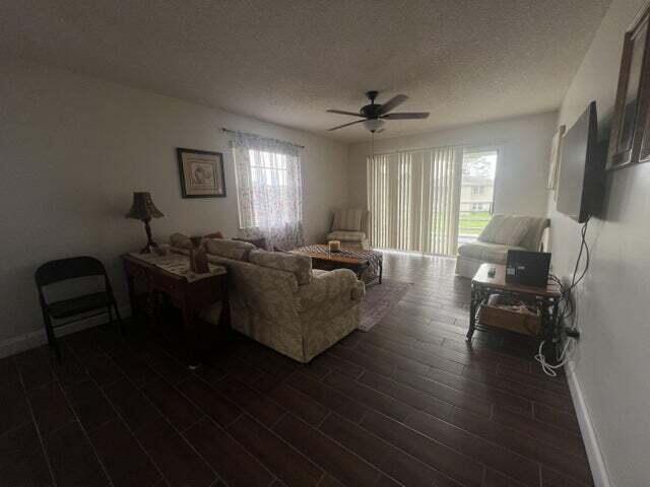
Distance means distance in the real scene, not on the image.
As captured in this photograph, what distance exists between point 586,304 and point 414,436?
1367 mm

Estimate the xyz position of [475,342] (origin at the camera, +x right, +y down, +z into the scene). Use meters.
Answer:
(1.34, 0.88, 2.34)

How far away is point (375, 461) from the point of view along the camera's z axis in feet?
4.40

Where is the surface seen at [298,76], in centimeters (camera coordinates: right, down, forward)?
(-27, -169, 267)

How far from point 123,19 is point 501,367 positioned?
3.66 meters

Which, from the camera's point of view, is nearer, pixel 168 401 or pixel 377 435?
pixel 377 435

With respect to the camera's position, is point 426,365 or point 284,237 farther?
point 284,237

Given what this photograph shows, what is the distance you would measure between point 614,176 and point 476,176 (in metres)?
4.21

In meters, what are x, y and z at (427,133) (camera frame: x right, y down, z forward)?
(2.01, -2.17, 5.18)

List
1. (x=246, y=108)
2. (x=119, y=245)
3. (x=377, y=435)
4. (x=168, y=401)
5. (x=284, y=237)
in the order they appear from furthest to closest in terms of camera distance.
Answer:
(x=284, y=237)
(x=246, y=108)
(x=119, y=245)
(x=168, y=401)
(x=377, y=435)

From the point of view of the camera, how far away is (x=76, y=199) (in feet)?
8.39

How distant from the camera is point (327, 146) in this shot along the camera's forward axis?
5637mm

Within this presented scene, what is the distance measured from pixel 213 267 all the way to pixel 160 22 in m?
1.78

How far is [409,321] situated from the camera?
276 centimetres

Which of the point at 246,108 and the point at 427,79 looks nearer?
the point at 427,79

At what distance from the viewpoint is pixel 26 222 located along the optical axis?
7.60 ft

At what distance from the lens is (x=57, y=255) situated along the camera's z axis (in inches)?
98.3

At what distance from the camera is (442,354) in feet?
7.18

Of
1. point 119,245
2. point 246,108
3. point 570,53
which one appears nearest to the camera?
point 570,53

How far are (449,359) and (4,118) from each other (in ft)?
13.5

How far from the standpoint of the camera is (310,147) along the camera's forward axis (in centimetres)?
520

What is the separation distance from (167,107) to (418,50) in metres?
2.82

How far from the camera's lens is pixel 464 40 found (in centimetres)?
209
